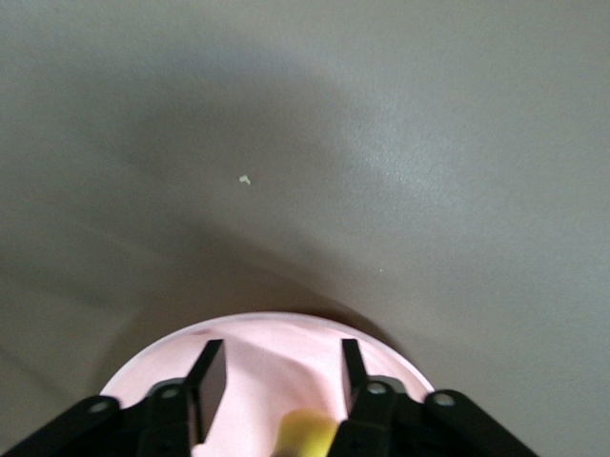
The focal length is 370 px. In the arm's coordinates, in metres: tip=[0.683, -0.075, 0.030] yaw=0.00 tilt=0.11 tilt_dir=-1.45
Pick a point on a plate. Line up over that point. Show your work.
Plate: pixel (381, 357)
Spot straight below the gripper: (284, 344)
Gap right in the picture ~ 0.047 m
Gap up in the picture ~ -0.005 m
Picture right, in the arm's axes = (cos(yaw), sin(yaw)) = (cos(0.00), sin(0.00)) = (1.000, 0.000)
Picture up, in the arm's axes = (-sin(yaw), cos(yaw)) = (0.000, 1.000)
Move = gap right * picture right + gap up * picture up = 0.047 * (1.000, 0.000) + (-0.005) * (0.000, 1.000) = (0.047, -0.005) m
Goal = tip + move = (0.683, -0.075) + (0.047, -0.005) = (0.730, -0.080) m
Distance to move = sqrt(0.047**2 + (-0.005)**2) = 0.047 m
Lined up before the move (within 0.02 m)? 0.047 >= 0.02, so no
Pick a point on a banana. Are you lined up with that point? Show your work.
Banana: pixel (305, 433)
Spot straight below the gripper: (284, 344)
Gap right in the picture ~ 0.009 m
Gap up in the picture ~ -0.024 m
Picture right, in the arm's axes = (cos(yaw), sin(yaw)) = (cos(0.00), sin(0.00)) = (1.000, 0.000)
Picture up, in the arm's axes = (-sin(yaw), cos(yaw)) = (0.000, 1.000)
Move = gap right * picture right + gap up * picture up = 0.009 * (1.000, 0.000) + (-0.024) * (0.000, 1.000) = (0.009, -0.024) m
Goal = tip + move = (0.683, -0.075) + (0.009, -0.024) = (0.692, -0.099) m
Distance to move = sqrt(0.009**2 + (-0.024)**2) = 0.026 m
Lined up (within 0.02 m)? 0.026 >= 0.02, so no
